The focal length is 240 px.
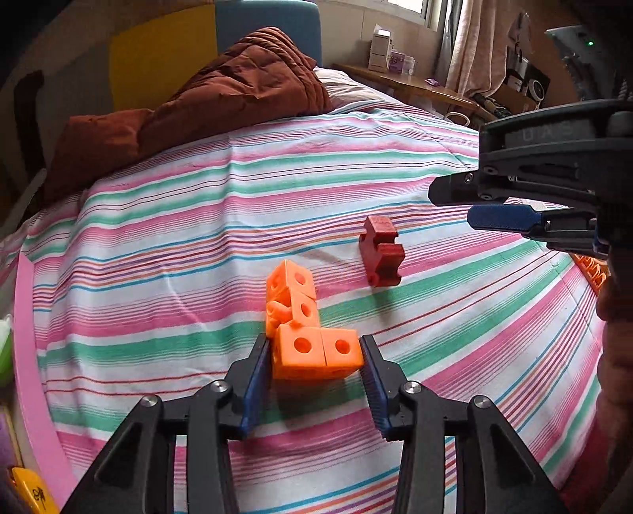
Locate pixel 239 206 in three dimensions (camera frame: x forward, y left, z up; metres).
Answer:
(0.190, 0.062, 0.058)

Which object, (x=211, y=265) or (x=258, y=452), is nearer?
(x=258, y=452)

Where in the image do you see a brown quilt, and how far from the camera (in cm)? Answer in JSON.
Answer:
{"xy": [206, 106], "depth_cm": 24.0}

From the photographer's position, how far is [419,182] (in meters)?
0.24

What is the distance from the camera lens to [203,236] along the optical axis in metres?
0.17

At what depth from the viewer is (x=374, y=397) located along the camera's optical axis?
8.3cm

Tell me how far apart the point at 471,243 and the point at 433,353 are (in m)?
0.12

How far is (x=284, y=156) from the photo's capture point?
24.5 cm

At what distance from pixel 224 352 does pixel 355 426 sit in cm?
8.0

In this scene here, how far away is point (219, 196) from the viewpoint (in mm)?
200

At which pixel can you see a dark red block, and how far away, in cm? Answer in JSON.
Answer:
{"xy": [381, 256], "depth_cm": 13.6}

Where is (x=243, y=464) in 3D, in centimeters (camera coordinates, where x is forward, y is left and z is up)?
(8.8, 3.4, -9.2)

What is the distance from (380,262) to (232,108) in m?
0.29

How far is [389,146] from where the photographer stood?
0.28 metres

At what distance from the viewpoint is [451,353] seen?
5.11 inches

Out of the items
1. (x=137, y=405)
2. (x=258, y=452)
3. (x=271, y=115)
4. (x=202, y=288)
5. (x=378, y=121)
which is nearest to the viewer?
(x=137, y=405)

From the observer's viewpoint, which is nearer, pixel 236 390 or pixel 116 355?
pixel 236 390

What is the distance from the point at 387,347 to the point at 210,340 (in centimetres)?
10.2

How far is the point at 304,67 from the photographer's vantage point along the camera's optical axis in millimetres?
325

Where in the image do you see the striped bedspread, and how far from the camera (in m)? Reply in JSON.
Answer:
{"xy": [198, 237], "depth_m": 0.170}
